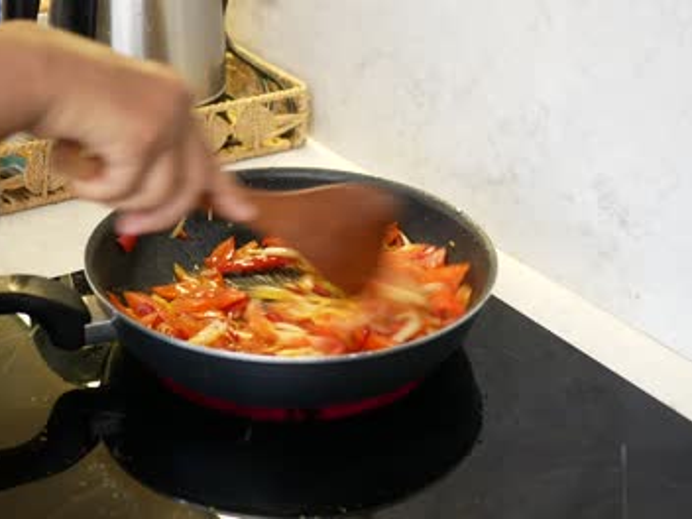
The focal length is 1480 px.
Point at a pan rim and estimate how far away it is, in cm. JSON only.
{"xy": [313, 360], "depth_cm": 93.4}
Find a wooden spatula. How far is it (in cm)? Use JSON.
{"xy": [301, 221], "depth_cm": 97.4}
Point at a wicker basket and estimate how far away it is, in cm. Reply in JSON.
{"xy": [227, 128], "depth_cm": 136.7}
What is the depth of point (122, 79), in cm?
80.1
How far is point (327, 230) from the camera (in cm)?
98.6
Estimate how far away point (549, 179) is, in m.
1.18
